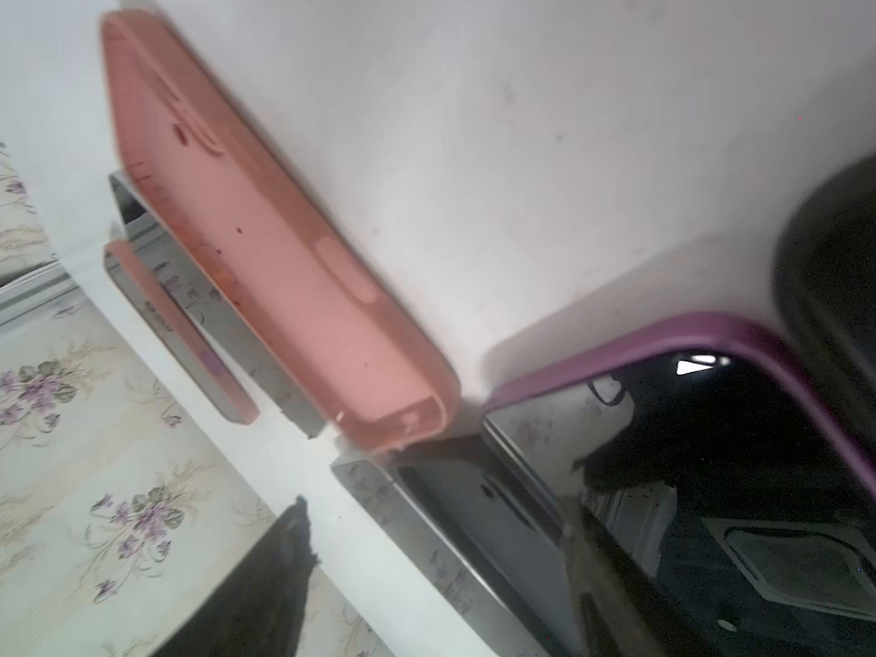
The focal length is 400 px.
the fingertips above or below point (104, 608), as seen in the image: above
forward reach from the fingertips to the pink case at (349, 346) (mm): 66
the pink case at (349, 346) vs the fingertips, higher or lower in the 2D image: higher
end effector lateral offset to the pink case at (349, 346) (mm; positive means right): -30
